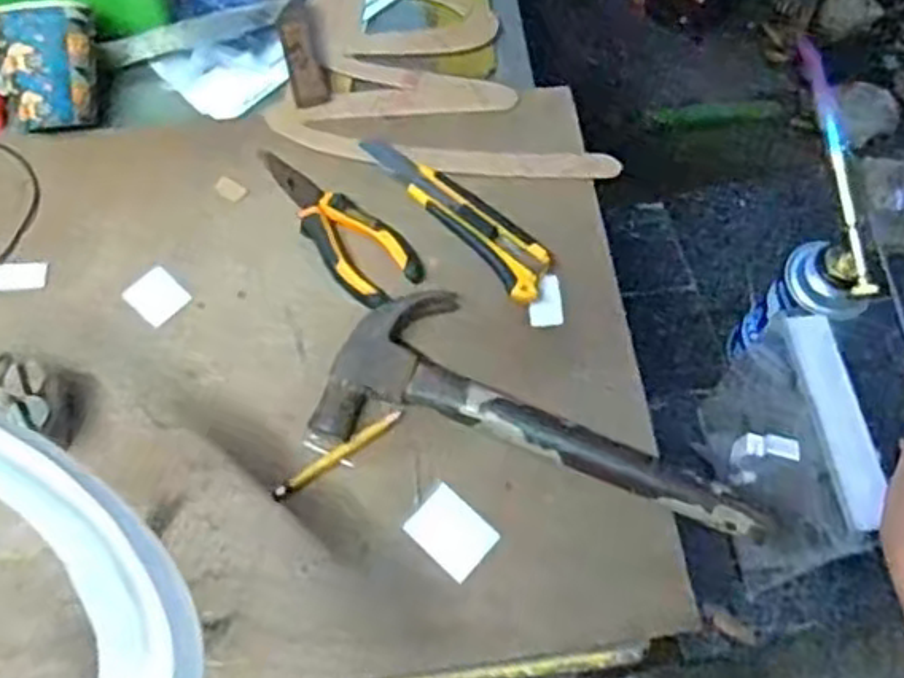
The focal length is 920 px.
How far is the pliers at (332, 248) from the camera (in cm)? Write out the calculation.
Edges: (260, 152), (423, 282)
Actual span across the view ~ 15.2 cm
Span in pixels = sqrt((423 - 260)**2 + (282 - 152)**2) = 208 px
Depth = focal length * actual span / span in pixels = 920 * 15.2 / 208 = 67.2 cm
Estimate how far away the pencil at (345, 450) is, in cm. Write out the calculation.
Edges: (273, 496), (402, 415)
Actual span across the view ~ 10.0 cm
Span in pixels = sqrt((402 - 273)**2 + (496 - 415)**2) = 152 px
Depth = focal length * actual span / span in pixels = 920 * 10.0 / 152 = 60.5 cm
